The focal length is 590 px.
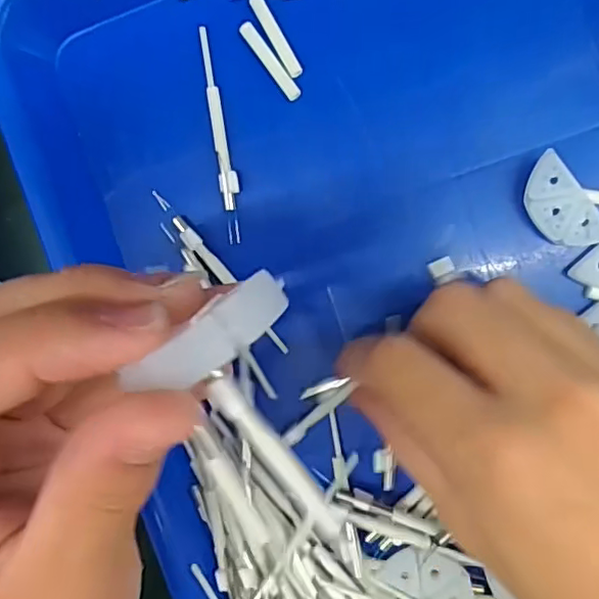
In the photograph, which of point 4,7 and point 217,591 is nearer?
point 4,7

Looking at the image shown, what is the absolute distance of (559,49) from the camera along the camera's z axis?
224 mm

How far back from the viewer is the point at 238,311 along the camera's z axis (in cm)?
11.4

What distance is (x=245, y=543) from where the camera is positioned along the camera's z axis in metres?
0.238

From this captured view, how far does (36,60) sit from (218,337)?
168 millimetres

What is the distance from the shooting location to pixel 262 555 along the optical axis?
23.6 centimetres

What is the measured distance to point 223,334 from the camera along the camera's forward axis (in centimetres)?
11.2

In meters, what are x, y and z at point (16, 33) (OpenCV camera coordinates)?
(-0.103, -0.097, 0.217)

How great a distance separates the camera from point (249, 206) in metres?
0.235

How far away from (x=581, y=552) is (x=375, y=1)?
19.8 centimetres

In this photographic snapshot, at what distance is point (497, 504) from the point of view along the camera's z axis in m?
0.159

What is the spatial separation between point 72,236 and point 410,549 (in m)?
0.181

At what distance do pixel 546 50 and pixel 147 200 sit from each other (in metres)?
0.165

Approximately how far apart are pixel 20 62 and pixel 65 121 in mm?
25

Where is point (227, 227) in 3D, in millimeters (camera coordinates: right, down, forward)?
(-29, -29, 235)

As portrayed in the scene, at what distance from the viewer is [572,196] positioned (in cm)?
21.5

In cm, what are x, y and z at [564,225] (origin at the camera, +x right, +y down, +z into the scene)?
(9.8, -2.7, 21.8)

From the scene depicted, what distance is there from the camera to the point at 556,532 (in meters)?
0.153
